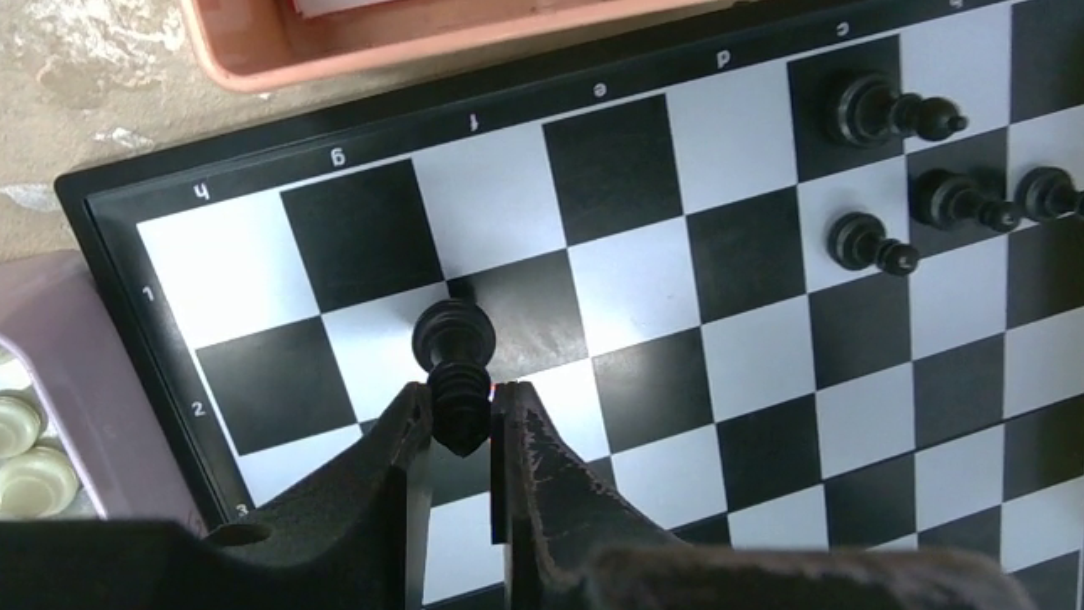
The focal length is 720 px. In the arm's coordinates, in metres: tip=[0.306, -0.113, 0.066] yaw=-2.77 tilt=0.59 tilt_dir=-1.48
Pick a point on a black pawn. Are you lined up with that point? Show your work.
Black pawn: at (861, 244)
Going straight down, the gripper lands at: (475, 397)
Offset right in the image: about 0.105 m
Offset up in the image: about 0.021 m
Image right, in the arm's axes = (cos(yaw), sin(yaw)) = (cos(-2.77), sin(-2.77)) = (-0.932, -0.363)
Image up, in the arm's axes = (-sin(yaw), cos(yaw)) = (0.363, -0.932)
Move = offset right * image right + offset up * image up = 0.105 * (-0.932, -0.363) + 0.021 * (0.363, -0.932) = (-0.090, -0.058) m
New position = tip + move = (0.306, -0.113) + (-0.090, -0.058) = (0.216, -0.171) m
Distance to move = sqrt((-0.090)^2 + (-0.058)^2) = 0.107 m
Lined up (within 0.02 m)? 0.107 >= 0.02, so no
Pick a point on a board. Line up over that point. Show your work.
Board: at (812, 404)
Going straight down, the gripper lands at: (475, 397)
Offset right in the image: about 0.104 m
Offset up in the image: about -0.029 m
Image right, in the arm's axes = (cos(yaw), sin(yaw)) = (cos(-2.77), sin(-2.77)) = (-0.932, -0.363)
Image up, in the arm's axes = (-sin(yaw), cos(yaw)) = (0.363, -0.932)
Move = offset right * image right + offset up * image up = 0.104 * (-0.932, -0.363) + (-0.029) * (0.363, -0.932) = (-0.107, -0.011) m
New position = tip + move = (0.306, -0.113) + (-0.107, -0.011) = (0.199, -0.124) m
Distance to move = sqrt((-0.107)^2 + (-0.011)^2) = 0.108 m
Lined up to begin with (within 0.02 m)? 0.108 >= 0.02, so no
